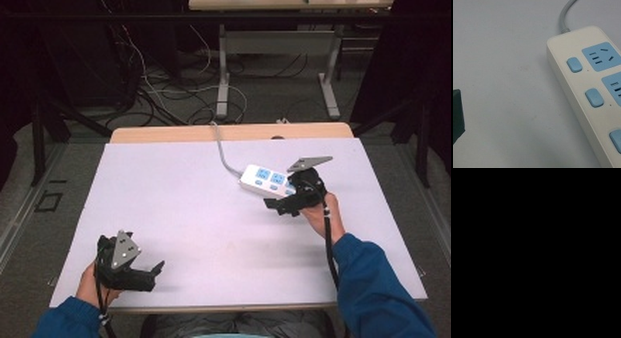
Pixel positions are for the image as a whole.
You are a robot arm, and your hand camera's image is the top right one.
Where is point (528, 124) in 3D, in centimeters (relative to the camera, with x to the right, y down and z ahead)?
(-0.9, 4.2, 18.2)

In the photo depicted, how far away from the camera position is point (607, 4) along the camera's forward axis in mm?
283

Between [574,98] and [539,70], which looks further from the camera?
[539,70]

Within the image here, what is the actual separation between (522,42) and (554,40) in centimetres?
6.2

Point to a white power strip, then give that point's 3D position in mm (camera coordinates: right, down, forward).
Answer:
(603, 97), at (61, 12, 161)

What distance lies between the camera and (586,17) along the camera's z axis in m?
0.27

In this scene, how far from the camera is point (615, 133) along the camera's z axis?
0.14m

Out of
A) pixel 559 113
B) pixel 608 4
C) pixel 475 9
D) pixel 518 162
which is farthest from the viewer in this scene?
pixel 475 9

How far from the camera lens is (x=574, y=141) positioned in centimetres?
17.0

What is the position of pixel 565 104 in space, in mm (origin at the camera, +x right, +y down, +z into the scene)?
(31, 22, 192)

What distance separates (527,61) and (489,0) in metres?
0.17

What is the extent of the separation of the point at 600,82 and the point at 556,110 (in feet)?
0.18

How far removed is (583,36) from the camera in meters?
0.21

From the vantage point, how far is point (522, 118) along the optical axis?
0.611 feet

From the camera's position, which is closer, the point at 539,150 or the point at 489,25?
the point at 539,150

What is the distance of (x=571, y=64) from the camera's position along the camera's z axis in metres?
0.18

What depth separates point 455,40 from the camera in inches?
10.36

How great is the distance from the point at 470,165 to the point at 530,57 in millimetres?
145
